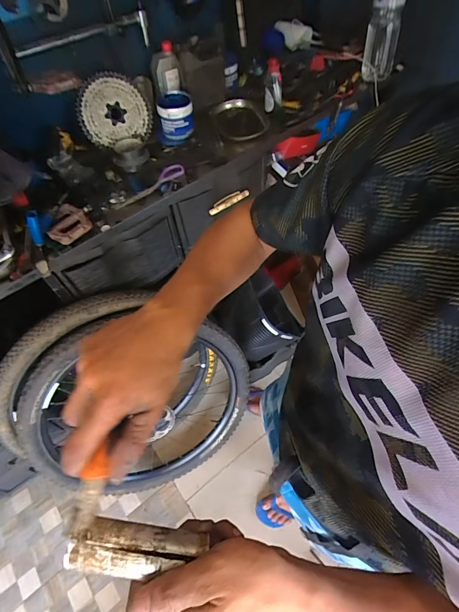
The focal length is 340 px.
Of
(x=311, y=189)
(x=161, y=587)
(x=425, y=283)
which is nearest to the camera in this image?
(x=425, y=283)

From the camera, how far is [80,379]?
0.288 m

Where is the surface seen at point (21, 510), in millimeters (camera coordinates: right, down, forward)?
(-786, 770, 1274)

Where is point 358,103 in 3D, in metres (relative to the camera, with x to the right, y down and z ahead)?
(0.416, -0.653, 1.092)

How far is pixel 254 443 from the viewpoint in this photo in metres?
1.372

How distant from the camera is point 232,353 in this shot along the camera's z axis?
1.118 metres

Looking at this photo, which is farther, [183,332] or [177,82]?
[177,82]

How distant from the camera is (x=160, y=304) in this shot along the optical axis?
0.333m

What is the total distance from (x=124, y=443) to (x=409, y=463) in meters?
0.222

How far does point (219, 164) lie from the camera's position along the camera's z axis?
962mm

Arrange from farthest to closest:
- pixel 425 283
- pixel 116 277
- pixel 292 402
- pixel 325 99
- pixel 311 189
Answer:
pixel 325 99 > pixel 116 277 > pixel 292 402 > pixel 311 189 > pixel 425 283

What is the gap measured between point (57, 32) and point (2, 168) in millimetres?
390

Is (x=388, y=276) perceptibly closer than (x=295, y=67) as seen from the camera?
Yes

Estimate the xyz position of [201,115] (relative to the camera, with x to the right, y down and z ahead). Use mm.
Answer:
(-86, -588, 1044)

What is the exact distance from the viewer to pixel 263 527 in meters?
1.207

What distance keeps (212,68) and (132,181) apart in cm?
42.4

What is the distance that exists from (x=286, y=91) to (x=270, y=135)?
0.158 meters

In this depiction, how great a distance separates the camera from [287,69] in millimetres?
1081

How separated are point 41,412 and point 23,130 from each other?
0.800 metres

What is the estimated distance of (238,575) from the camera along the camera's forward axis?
9.47 inches

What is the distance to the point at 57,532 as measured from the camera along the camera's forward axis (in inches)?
48.32

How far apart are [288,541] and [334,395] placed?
1.113m

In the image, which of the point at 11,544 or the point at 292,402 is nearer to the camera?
the point at 292,402
